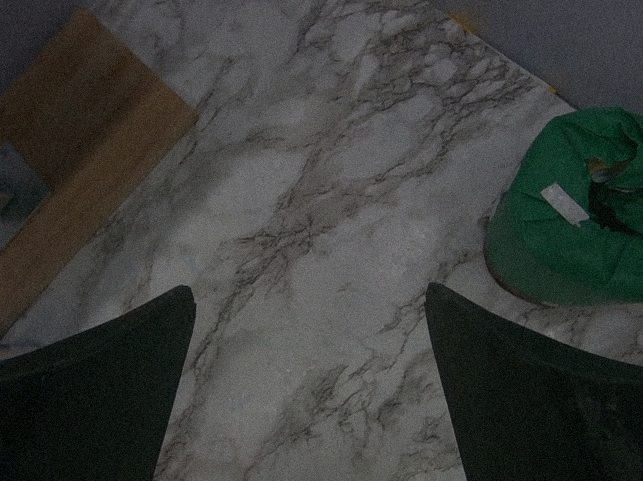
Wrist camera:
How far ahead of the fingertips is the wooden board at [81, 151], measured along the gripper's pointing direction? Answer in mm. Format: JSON {"result_mm": 271}
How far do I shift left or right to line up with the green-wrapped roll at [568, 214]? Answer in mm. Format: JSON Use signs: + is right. {"right_mm": 141}
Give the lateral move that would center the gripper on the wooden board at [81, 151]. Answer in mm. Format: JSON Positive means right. {"right_mm": -255}
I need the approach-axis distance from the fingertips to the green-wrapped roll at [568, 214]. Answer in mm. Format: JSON {"result_mm": 69}
